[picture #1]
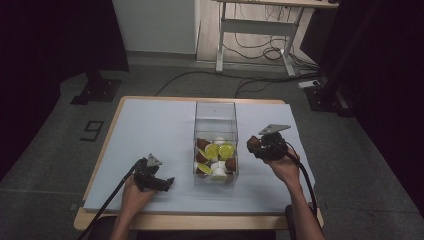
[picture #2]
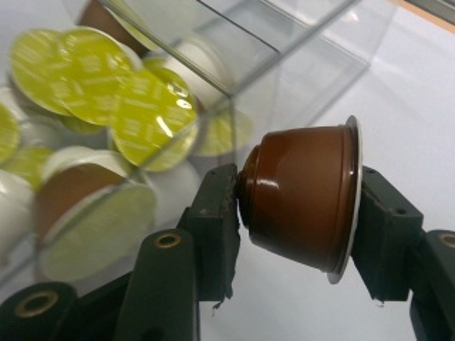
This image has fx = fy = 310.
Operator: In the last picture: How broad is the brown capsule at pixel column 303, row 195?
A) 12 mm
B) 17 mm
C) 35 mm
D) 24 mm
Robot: C
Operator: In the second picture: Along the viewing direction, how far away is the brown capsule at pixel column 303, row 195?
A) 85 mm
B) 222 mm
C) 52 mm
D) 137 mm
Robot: A
